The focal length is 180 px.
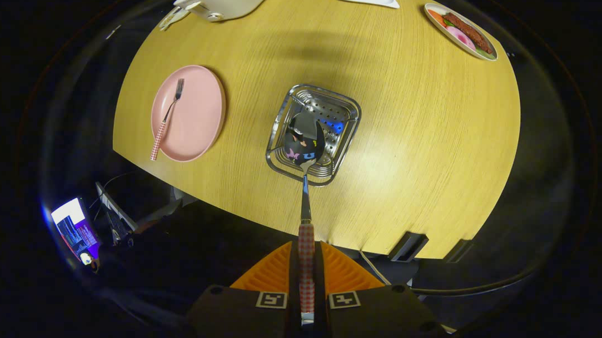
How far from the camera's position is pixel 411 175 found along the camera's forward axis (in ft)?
0.820

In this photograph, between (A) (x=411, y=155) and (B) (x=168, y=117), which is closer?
(A) (x=411, y=155)

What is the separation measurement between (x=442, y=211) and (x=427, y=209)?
37 mm

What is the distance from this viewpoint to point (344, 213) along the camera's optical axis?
11.40 inches

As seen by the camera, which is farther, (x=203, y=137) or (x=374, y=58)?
(x=203, y=137)

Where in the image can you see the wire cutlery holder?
(332, 135)

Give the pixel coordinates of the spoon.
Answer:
(306,189)

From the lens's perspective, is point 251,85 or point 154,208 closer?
point 251,85

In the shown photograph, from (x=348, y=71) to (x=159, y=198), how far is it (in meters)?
1.686

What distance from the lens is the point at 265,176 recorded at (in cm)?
30.0

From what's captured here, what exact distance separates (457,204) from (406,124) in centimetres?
20.6

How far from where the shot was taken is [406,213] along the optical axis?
0.268 meters

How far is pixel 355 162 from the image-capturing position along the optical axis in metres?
0.263

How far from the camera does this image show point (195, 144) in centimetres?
30.3

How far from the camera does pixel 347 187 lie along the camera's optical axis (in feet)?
0.906

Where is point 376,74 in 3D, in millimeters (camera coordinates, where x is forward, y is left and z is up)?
(219, -110, 162)

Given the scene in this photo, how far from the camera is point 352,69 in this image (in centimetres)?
22.4

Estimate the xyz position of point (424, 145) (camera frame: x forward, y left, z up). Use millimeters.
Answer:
(232, -190, 43)

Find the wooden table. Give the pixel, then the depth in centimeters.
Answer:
(421, 133), 22.9 centimeters

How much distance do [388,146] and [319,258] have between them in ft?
0.691
